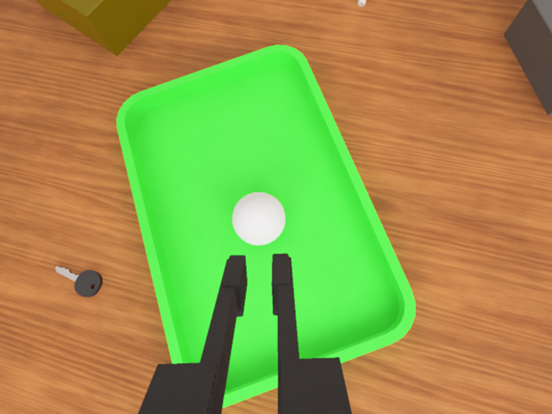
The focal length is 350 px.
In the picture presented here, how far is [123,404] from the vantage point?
0.853ft

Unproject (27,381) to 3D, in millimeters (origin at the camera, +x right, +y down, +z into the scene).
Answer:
(-188, 132, 272)

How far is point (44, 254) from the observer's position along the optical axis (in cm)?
30.0

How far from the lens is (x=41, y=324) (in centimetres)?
28.3

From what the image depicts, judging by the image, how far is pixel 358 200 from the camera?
27.1 cm

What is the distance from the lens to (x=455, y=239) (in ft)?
0.878

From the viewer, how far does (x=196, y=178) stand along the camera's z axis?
0.302 metres

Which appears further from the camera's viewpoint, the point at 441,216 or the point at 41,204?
the point at 41,204

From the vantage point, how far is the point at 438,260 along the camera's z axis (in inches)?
10.41

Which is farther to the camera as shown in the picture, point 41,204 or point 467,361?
point 41,204

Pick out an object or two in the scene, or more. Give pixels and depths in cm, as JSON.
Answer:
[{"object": "ball", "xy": [259, 218], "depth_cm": 24.5}, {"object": "key", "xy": [84, 281], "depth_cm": 28.6}, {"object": "tray", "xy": [287, 158], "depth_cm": 29.8}]

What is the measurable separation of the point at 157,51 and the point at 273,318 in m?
0.277

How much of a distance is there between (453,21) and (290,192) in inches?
8.93

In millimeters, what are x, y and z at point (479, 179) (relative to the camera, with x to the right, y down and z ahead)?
(166, -22, 279)

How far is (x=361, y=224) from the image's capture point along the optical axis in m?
0.275

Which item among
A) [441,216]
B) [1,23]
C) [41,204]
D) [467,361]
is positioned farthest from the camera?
[1,23]

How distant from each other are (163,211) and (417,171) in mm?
214

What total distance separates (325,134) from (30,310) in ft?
0.919
